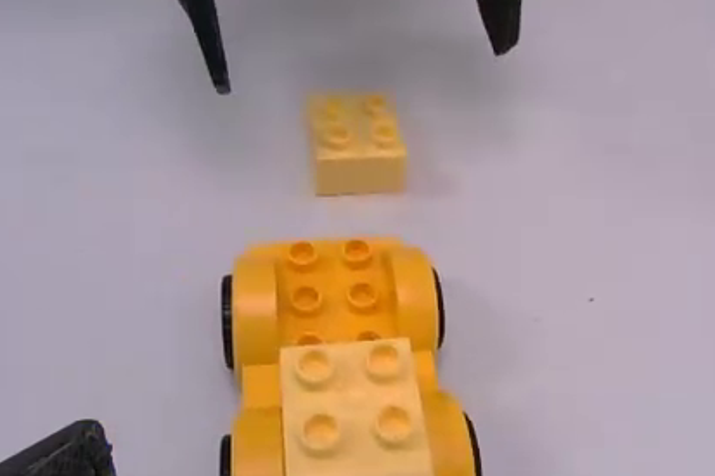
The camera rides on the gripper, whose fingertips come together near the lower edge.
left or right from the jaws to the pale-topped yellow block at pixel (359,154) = left
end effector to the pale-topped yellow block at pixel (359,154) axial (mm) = 152
